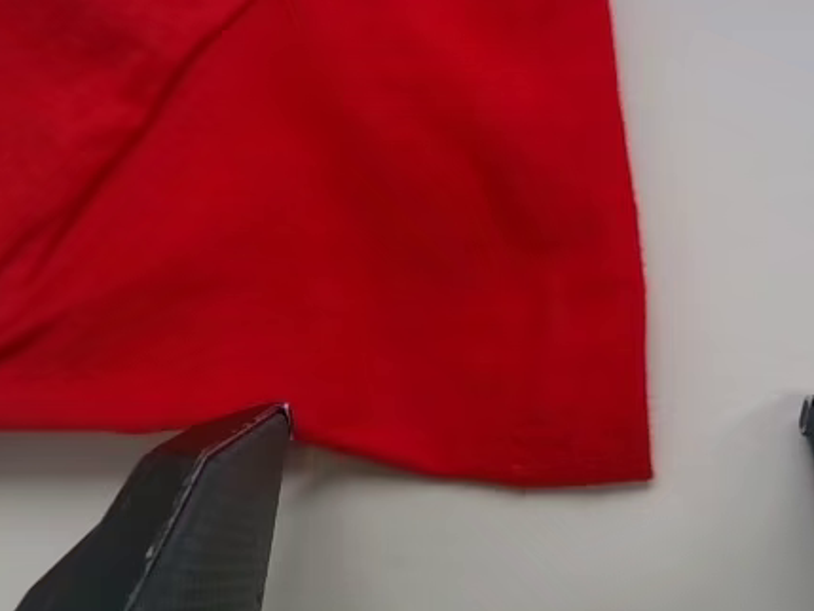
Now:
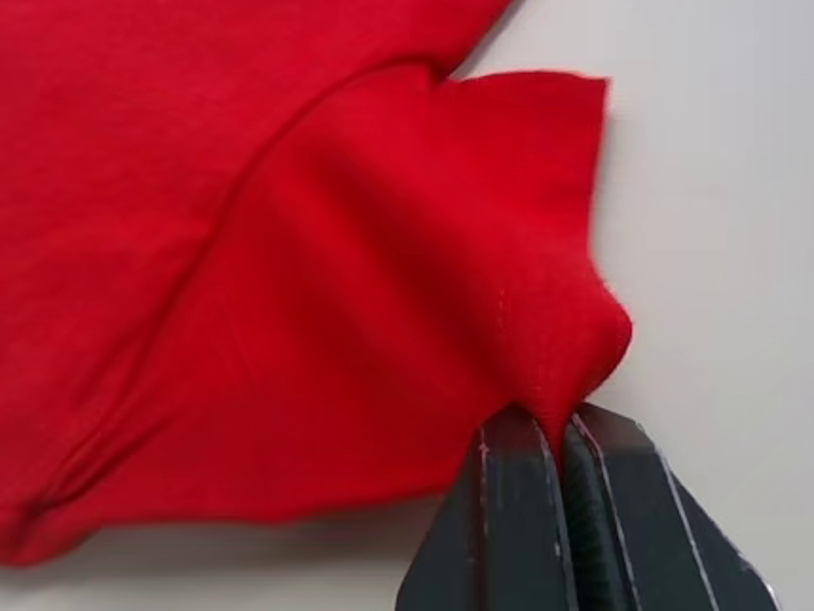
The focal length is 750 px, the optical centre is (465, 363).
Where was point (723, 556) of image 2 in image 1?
on the gripper
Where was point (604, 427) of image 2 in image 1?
on the gripper
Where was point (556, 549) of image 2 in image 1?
on the gripper
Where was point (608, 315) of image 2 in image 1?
on the gripper
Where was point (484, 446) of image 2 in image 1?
on the gripper
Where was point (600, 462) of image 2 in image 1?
on the gripper
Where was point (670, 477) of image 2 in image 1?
on the gripper
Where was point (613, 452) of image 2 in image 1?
on the gripper
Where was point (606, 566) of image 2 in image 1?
on the gripper
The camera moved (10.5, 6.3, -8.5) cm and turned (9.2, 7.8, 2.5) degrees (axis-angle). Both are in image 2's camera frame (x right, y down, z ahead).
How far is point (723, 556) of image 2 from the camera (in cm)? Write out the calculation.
Same point in image 1: it moves with the camera, so can't triangulate
Estimated depth ≈ 6.3 cm
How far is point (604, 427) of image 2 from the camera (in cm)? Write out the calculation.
Same point in image 1: it moves with the camera, so can't triangulate
Estimated depth ≈ 7.8 cm
